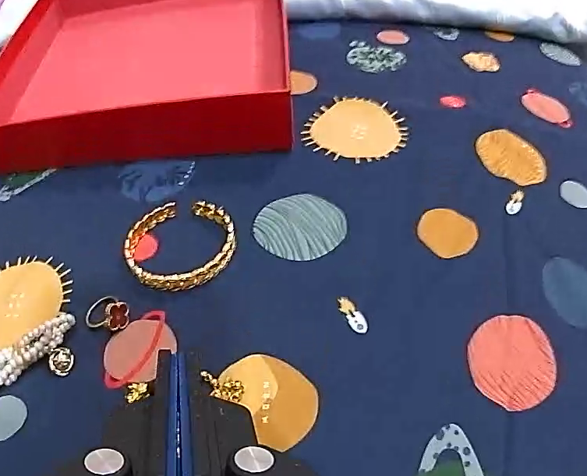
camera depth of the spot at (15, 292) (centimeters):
23
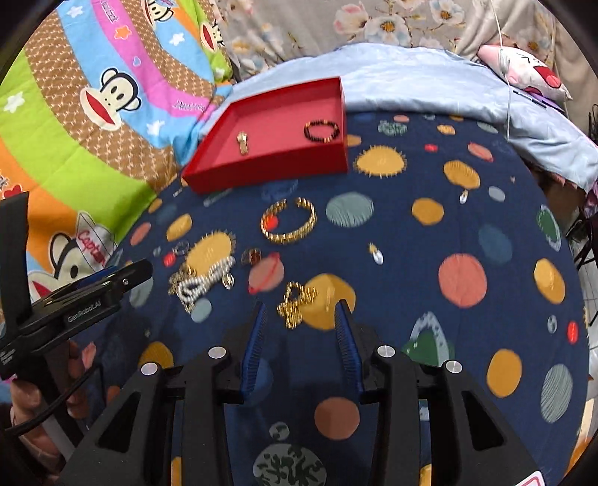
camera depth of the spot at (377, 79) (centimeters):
45
